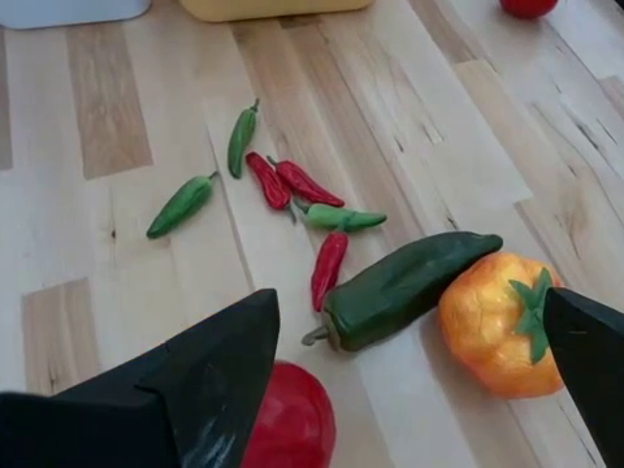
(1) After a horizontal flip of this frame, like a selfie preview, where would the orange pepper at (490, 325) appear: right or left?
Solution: left
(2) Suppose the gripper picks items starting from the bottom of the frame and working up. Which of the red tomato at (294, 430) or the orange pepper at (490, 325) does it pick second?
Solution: the orange pepper
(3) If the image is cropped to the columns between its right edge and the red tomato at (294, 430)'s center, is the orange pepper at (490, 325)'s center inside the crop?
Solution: yes
